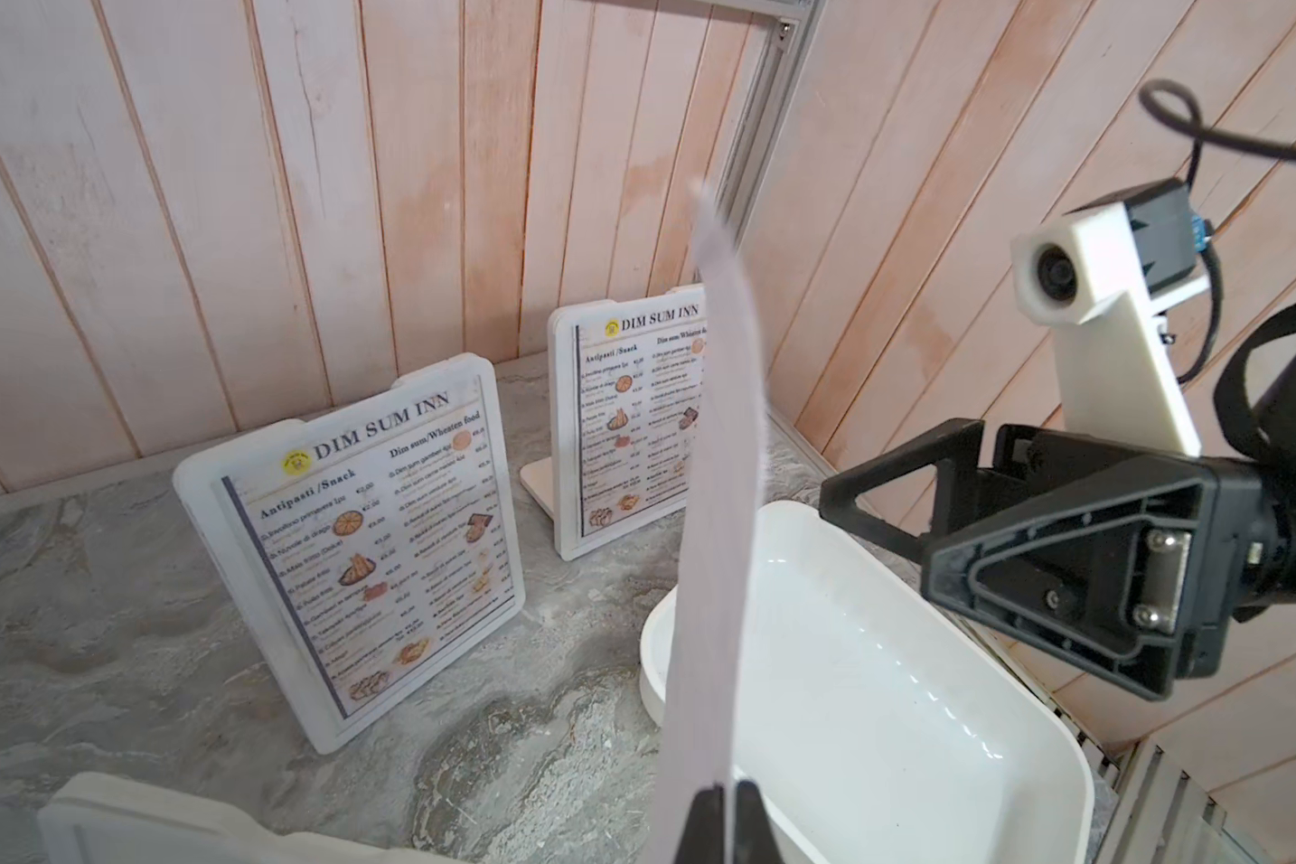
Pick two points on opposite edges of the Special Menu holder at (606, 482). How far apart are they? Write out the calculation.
True span ≈ 21.4 cm
Edge pixels: (593, 548), (631, 302)
Apparent span = √((631 − 593)² + (548 − 302)²) = 249 px
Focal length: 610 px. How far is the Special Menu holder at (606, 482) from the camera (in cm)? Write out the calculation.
Distance = focal length × true span / apparent span = 610 × 21.4 / 249 = 52.4 cm
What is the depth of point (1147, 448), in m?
0.192
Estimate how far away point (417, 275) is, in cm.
56.4
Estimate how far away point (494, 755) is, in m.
0.433
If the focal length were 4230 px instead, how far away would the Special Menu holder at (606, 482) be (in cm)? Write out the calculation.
Distance = focal length × true span / apparent span = 4230 × 21.4 / 249 = 363.5 cm
